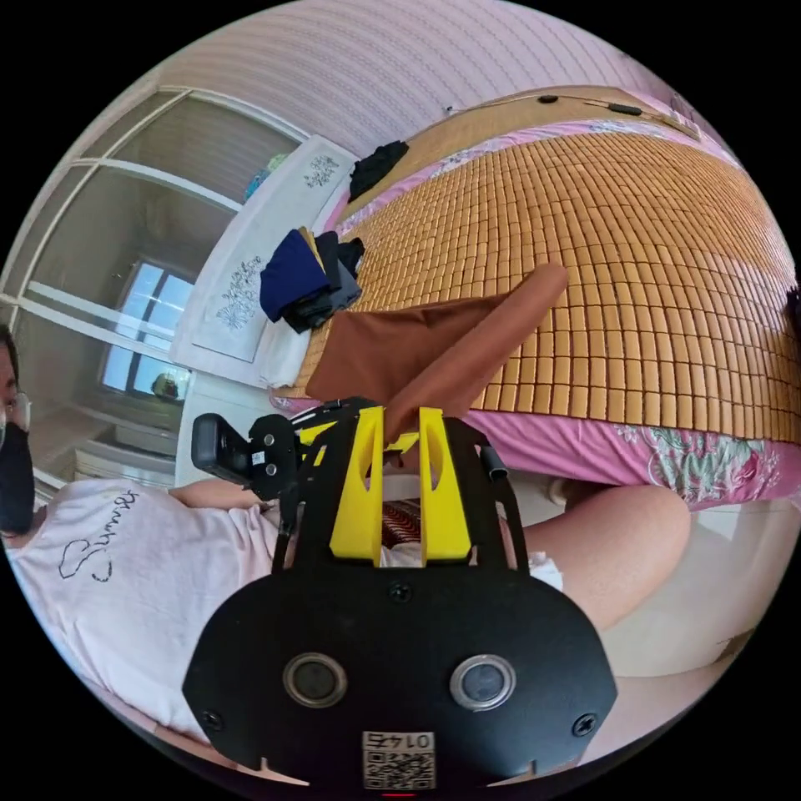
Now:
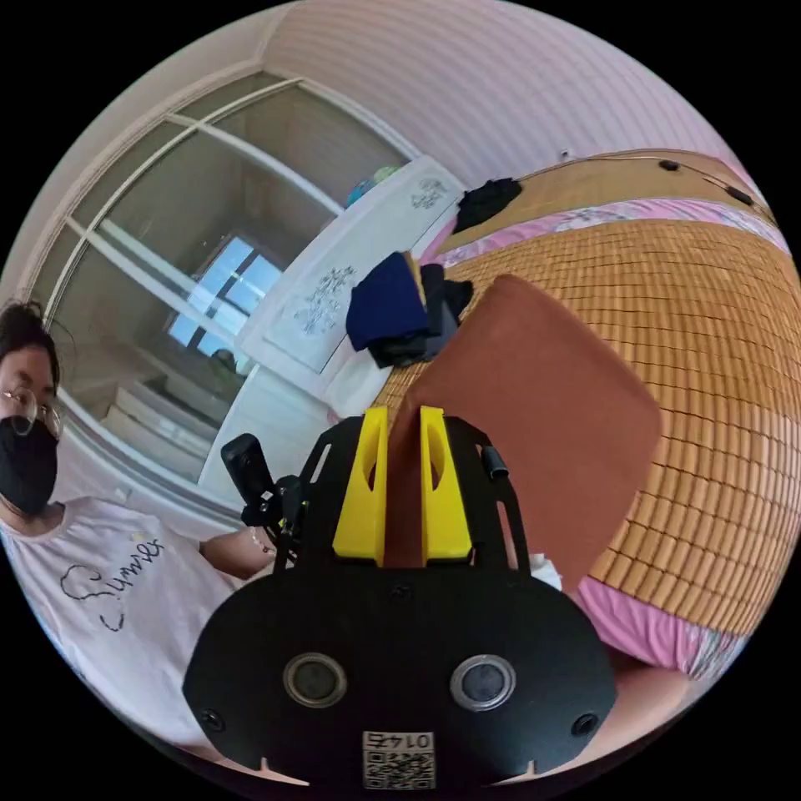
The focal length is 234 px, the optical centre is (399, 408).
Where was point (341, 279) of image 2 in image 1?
[251, 269]
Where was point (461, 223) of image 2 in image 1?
[354, 191]
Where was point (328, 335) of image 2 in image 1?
[251, 324]
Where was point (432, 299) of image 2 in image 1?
[329, 260]
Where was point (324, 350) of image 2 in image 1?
[251, 338]
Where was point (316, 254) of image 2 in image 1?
[224, 253]
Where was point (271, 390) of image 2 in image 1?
[213, 394]
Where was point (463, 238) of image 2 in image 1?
[357, 205]
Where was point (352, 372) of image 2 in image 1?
[278, 347]
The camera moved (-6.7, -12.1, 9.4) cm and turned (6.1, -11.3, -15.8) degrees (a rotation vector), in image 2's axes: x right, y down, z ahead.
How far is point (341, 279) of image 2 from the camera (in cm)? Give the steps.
In image 1: (251, 269)
Lens distortion: too large to triangulate
Depth: about 113.0 cm
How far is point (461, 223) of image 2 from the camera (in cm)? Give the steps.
In image 1: (354, 191)
Lens distortion: too large to triangulate
Depth: about 115.7 cm
